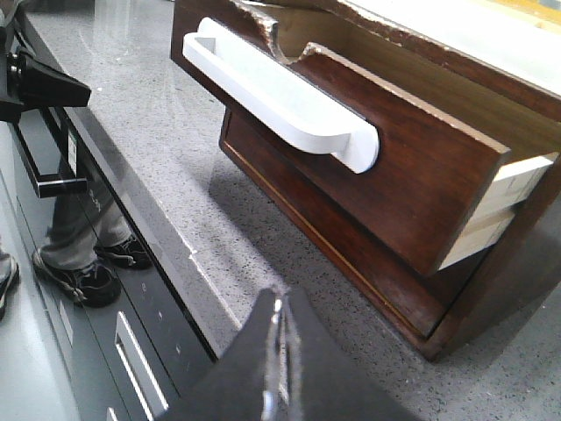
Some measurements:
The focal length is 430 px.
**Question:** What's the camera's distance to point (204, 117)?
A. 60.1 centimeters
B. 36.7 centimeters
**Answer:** A

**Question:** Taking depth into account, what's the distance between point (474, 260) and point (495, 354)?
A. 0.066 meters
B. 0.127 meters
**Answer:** B

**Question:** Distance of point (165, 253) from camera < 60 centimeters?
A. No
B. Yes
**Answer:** B

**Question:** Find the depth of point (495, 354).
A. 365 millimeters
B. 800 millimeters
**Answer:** A

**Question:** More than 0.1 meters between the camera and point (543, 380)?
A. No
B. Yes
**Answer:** B

